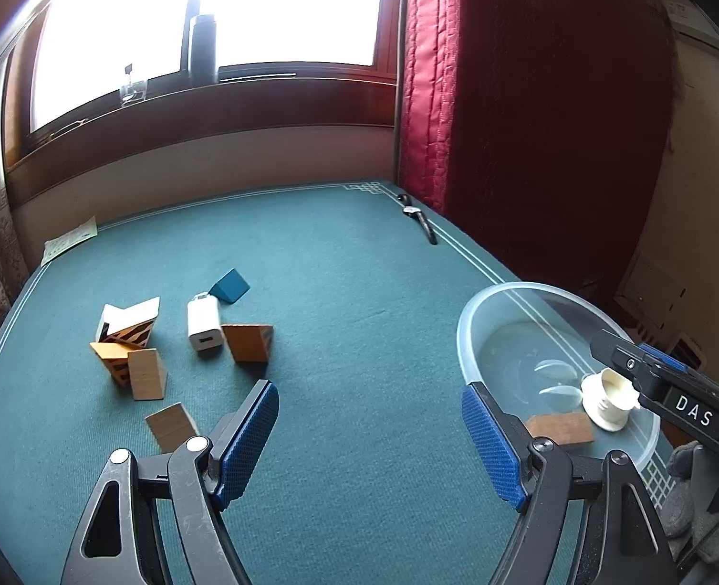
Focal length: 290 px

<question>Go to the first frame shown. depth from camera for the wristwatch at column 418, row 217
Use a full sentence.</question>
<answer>Measured from the camera, the wristwatch at column 418, row 217 is 0.435 m away.</answer>
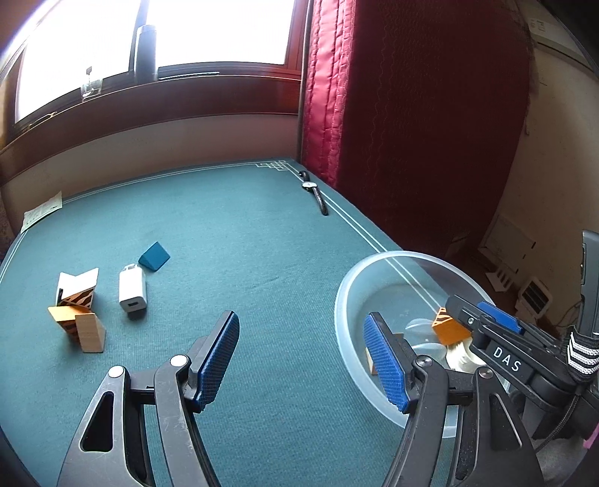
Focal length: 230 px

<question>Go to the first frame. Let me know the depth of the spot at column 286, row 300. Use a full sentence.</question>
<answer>The estimated depth of the spot at column 286, row 300 from the camera is 0.282 m.</answer>
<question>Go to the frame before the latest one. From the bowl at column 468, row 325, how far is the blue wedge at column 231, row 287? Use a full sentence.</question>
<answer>The blue wedge at column 231, row 287 lies at a distance from the bowl at column 468, row 325 of about 0.225 m.</answer>
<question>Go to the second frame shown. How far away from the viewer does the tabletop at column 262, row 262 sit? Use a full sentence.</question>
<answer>The tabletop at column 262, row 262 is at a depth of 0.278 m.</answer>
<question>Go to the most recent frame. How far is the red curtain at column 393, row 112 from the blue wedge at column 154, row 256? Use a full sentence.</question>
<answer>The distance of the red curtain at column 393, row 112 from the blue wedge at column 154, row 256 is about 0.518 m.</answer>
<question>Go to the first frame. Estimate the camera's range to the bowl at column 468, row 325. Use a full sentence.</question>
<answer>The bowl at column 468, row 325 is at a depth of 0.221 m.</answer>
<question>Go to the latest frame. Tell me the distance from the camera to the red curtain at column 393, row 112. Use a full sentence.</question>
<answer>The red curtain at column 393, row 112 has a depth from the camera of 0.405 m.</answer>
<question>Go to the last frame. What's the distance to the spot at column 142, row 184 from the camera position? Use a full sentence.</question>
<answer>The distance between the lens and the spot at column 142, row 184 is 0.406 m.</answer>
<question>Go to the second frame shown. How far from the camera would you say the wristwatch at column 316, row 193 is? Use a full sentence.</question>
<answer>The image puts the wristwatch at column 316, row 193 at a depth of 0.409 m.</answer>
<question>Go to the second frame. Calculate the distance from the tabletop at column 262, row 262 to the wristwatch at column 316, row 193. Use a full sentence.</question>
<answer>The vector from the tabletop at column 262, row 262 to the wristwatch at column 316, row 193 has a length of 0.193 m.</answer>
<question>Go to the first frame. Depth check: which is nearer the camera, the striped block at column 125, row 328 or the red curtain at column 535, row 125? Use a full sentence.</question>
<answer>Checking the striped block at column 125, row 328 against the red curtain at column 535, row 125, the one with less depth is the striped block.</answer>
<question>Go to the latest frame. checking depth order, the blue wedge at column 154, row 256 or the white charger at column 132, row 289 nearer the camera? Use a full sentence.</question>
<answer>Of the white charger at column 132, row 289 and the blue wedge at column 154, row 256, the one nearer the lens is the white charger.</answer>
